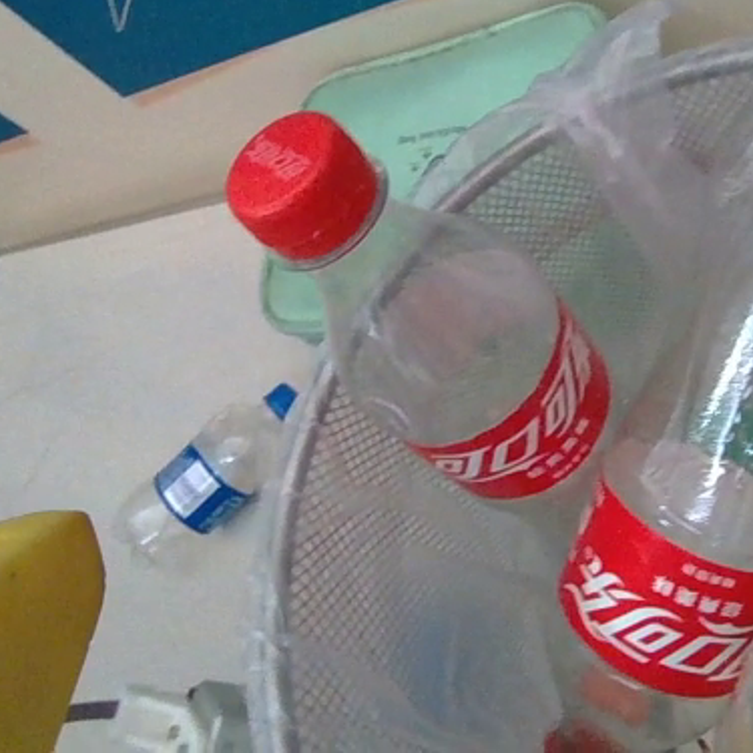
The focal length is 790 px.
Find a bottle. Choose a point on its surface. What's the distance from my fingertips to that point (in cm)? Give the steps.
Where the fingertips would meet: pixel (479, 553), depth: about 9.4 cm
Bottle: pixel (227, 460), depth: about 55.9 cm
Forward = object depth - fingertip depth = 55.9 - 9.4 = 46.5 cm
Right of the fingertips: about -17.2 cm
Down from the fingertips: about 10.1 cm
Straight-line distance = sqrt(forward^2 + right^2 + down^2) = sqrt(46.5^2 + (-17.2)^2 + 10.1^2) = 50.6 cm
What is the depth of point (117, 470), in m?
0.660
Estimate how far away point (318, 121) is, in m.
0.164
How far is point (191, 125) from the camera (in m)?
0.703
